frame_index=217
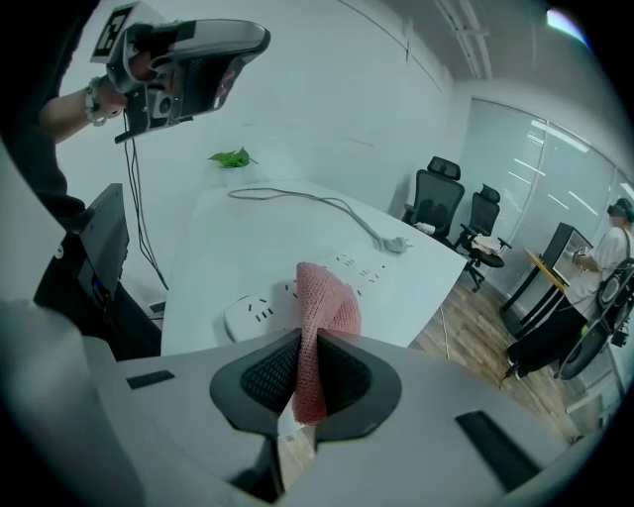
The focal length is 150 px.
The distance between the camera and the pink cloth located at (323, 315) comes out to 106 mm.
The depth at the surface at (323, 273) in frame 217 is 130 mm.
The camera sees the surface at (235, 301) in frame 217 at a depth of 165 mm.
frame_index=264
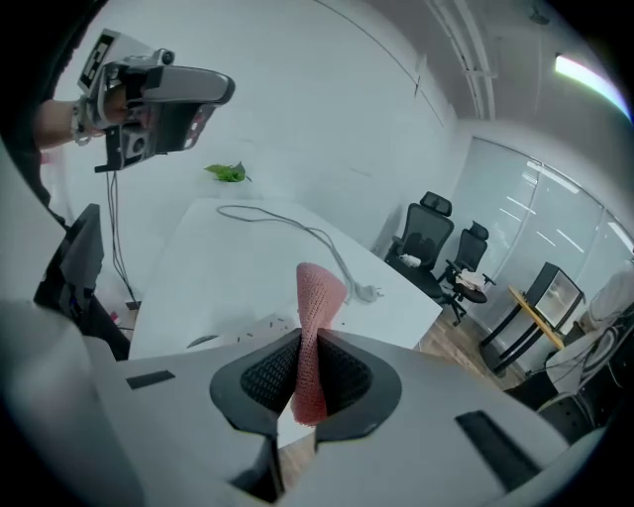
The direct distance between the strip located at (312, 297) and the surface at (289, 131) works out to 919 mm.
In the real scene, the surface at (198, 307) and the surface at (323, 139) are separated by 1021 mm, point to point.
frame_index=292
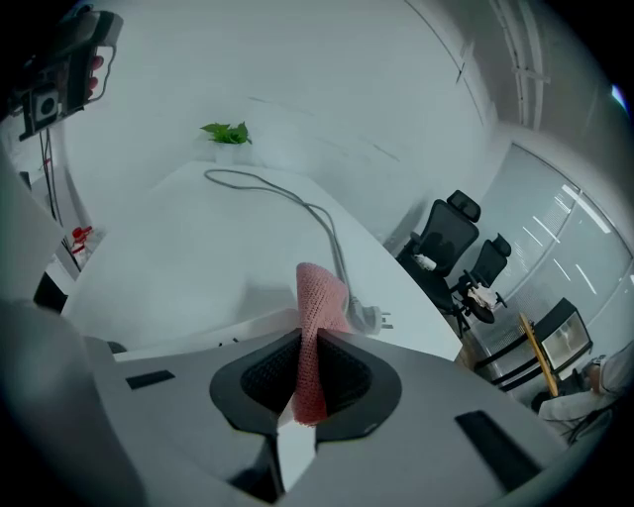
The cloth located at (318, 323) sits 101 mm from the camera.
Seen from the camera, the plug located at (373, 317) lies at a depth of 159 mm.
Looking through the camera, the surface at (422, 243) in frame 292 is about 1200 mm away.
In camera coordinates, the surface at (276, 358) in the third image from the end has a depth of 72 mm.
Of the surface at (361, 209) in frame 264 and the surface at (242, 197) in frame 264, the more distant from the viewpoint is the surface at (361, 209) in frame 264.
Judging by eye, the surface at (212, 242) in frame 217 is 261 mm from the camera.
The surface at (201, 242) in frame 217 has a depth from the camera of 258 mm.
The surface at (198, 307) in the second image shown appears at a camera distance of 185 mm.
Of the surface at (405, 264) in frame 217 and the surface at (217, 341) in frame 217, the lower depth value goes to the surface at (217, 341) in frame 217.
